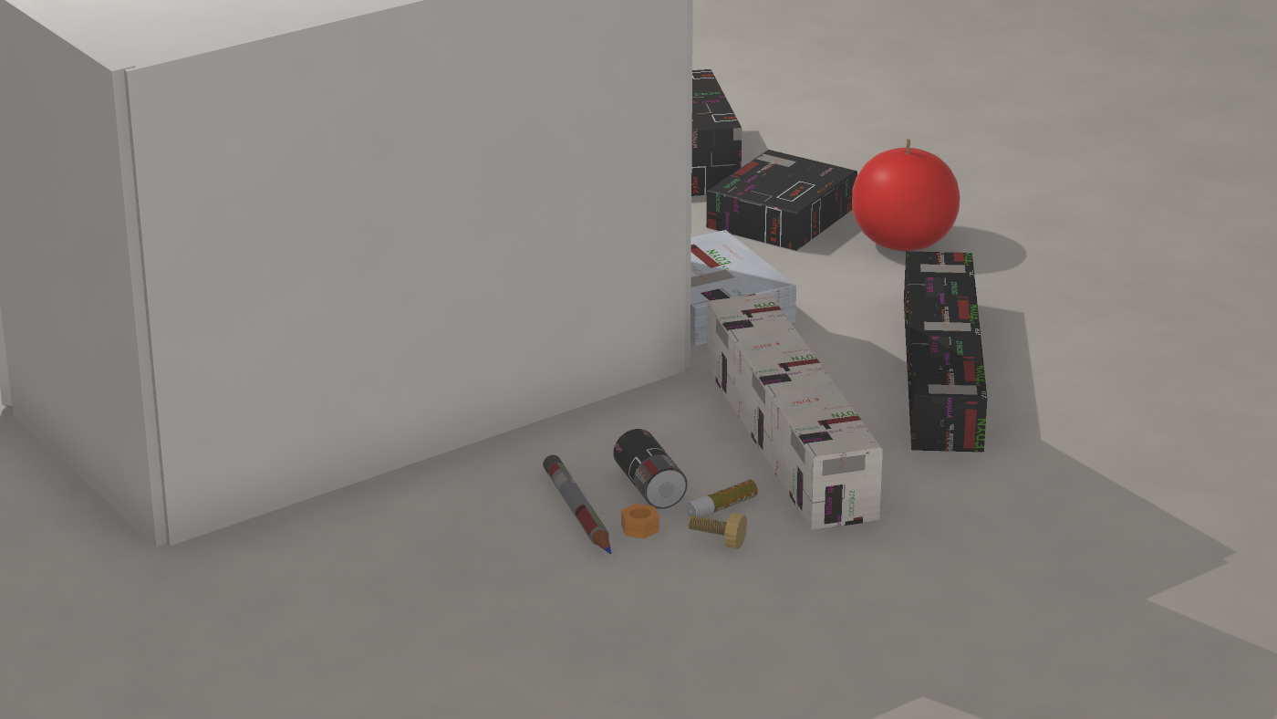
[request] Measure the straight-line distance from the battery seen at (x=721, y=499) to the nut seen at (x=639, y=521). Report lengths in centimetres.
[reply] 5 centimeters
[request] Using depth, how far is the spot at (x=740, y=248) from the box seen at (x=944, y=353), in centimetres?
[reply] 20 centimeters
[request] please estimate depth for the box seen at (x=944, y=353)
Report lengths in centimetres.
[reply] 169 centimeters
[request] How far away does the battery seen at (x=721, y=499) sit from the point where this was shot, in centimetres?
[reply] 159 centimeters
[request] Is the nut seen at (x=639, y=521) nearer than 250 centimeters to the camera or not?
[reply] yes
[request] Does the camera see the spot at (x=866, y=72) at a greater distance than the spot at (x=616, y=243)?
[reply] yes
[request] What's the distance to the spot at (x=740, y=248) from the camera position, in centimetres?
[reply] 184 centimeters
[request] Guess how far the spot at (x=484, y=216) is from the lens. Report lengths in centimetres.
[reply] 161 centimeters
